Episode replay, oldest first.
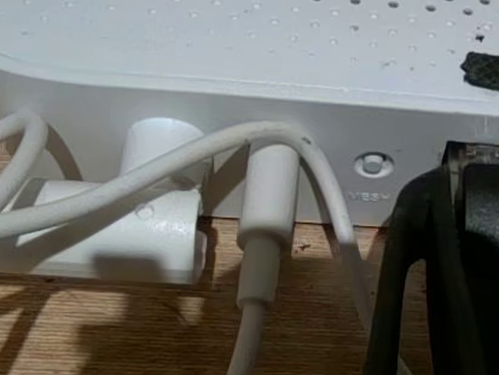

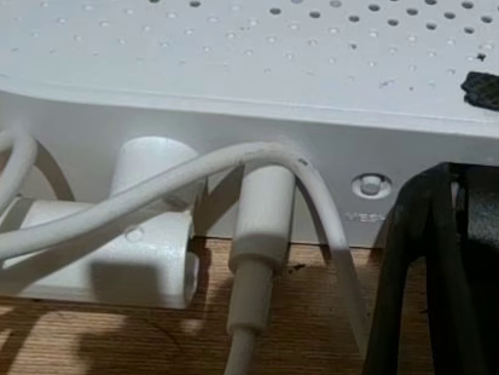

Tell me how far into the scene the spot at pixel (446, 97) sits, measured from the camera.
4.7 in

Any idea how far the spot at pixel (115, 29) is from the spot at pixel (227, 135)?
1.0 in

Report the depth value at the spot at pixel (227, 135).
4.9 in

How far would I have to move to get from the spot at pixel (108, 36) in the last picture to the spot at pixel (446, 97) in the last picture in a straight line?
2.1 in

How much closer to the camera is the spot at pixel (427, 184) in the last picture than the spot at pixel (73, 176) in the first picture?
0.9 in

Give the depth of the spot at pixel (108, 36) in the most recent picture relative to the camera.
5.1 in

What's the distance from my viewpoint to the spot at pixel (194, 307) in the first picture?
5.5 in

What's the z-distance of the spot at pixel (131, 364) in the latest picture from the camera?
5.2 in

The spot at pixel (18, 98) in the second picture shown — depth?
4.9 in

